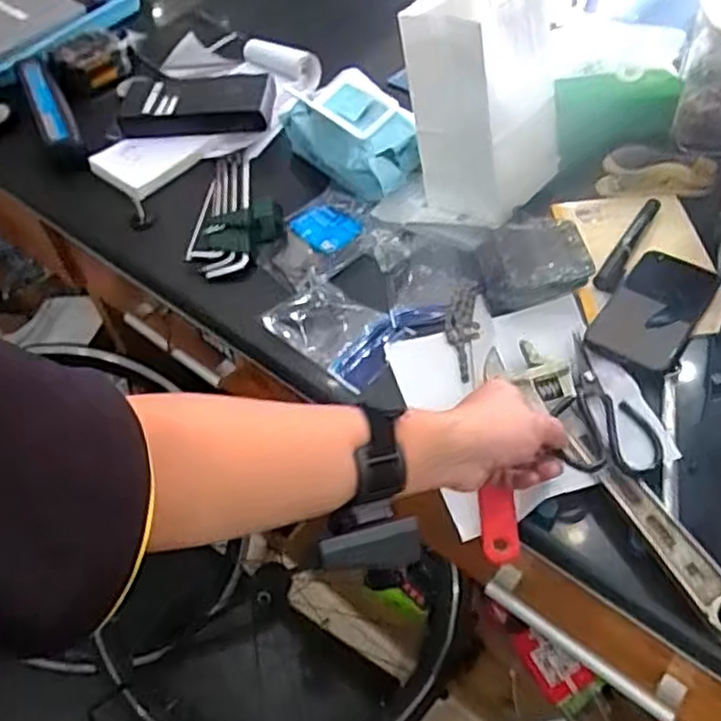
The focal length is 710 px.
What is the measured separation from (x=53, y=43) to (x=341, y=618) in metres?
1.085

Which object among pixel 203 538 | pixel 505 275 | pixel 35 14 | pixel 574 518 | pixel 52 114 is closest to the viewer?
pixel 203 538

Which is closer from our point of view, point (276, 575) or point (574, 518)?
point (574, 518)

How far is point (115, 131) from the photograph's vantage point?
3.142ft

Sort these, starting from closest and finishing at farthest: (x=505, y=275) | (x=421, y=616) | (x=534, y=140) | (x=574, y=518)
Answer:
(x=574, y=518) → (x=505, y=275) → (x=534, y=140) → (x=421, y=616)

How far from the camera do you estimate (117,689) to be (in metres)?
1.256

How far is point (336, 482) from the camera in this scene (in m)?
0.448

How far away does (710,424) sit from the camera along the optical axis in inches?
26.68

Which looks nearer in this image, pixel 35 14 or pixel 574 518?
pixel 574 518

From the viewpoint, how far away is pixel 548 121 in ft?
2.687

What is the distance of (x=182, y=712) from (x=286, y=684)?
0.222 meters

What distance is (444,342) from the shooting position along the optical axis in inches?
28.14

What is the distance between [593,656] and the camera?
63.8 cm

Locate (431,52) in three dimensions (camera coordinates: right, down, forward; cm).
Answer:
(7.4, -32.4, 73.8)

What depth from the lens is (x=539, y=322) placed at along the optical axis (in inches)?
28.53

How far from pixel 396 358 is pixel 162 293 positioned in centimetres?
28.8

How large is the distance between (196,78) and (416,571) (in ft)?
2.941

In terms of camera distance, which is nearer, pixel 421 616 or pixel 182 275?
pixel 182 275

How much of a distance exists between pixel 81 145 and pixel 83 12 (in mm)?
370

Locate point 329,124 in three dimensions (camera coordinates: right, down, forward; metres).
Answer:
(-0.038, -0.288, 0.860)

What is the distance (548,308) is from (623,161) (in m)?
0.228

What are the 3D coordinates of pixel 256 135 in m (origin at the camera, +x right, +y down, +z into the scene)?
(-0.136, -0.297, 0.930)

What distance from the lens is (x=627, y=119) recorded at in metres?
0.919
